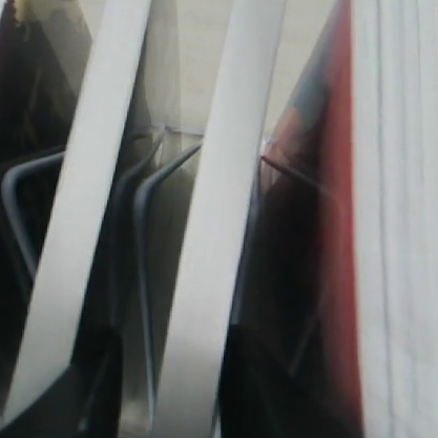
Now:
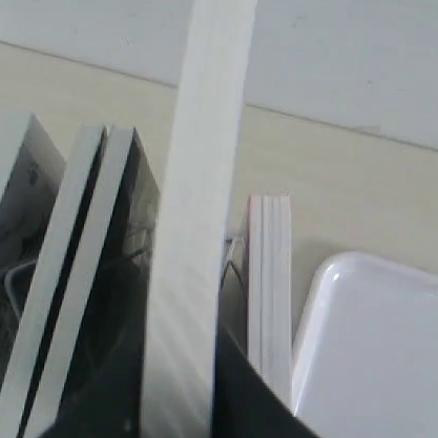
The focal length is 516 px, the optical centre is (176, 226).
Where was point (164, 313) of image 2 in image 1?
moved
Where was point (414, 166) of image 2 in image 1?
out of view
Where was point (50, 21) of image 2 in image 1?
out of view
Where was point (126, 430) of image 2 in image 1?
on the gripper
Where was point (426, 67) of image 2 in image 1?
out of view
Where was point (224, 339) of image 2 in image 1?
on the gripper
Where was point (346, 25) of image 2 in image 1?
out of view
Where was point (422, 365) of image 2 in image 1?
out of view
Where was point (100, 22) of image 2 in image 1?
out of view
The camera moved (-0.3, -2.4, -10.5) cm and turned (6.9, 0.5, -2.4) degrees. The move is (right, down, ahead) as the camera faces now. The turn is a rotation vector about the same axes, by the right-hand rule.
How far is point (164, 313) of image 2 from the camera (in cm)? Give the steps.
Match in image 1: it moved, so can't triangulate
Depth: about 8.4 cm
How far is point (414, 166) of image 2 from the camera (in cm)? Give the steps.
Match in image 1: out of view, so can't triangulate
Depth: about 44.1 cm
